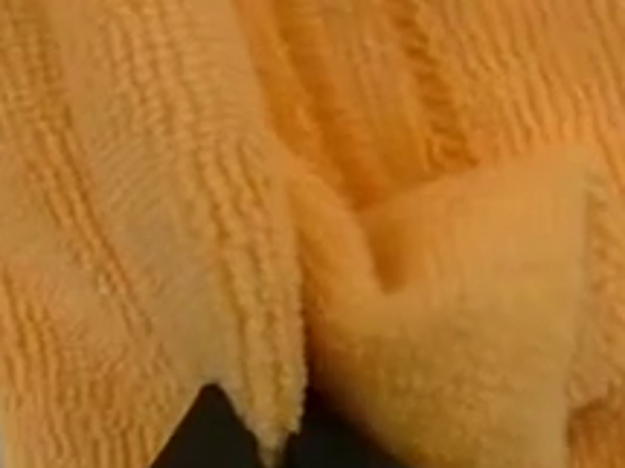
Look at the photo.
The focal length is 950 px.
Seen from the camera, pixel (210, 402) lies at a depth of 10 centimetres.
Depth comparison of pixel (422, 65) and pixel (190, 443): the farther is pixel (422, 65).
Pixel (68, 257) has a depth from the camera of 11 centimetres.
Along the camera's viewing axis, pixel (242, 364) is 10 centimetres out.
